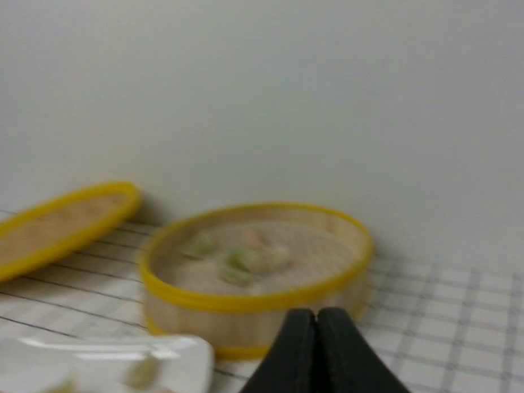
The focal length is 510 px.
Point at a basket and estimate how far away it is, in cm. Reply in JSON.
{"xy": [233, 318], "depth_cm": 46.2}
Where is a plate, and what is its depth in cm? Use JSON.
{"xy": [97, 359], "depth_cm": 47.9}
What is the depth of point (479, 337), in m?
0.511
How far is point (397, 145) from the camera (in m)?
0.585
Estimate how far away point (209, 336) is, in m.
0.477
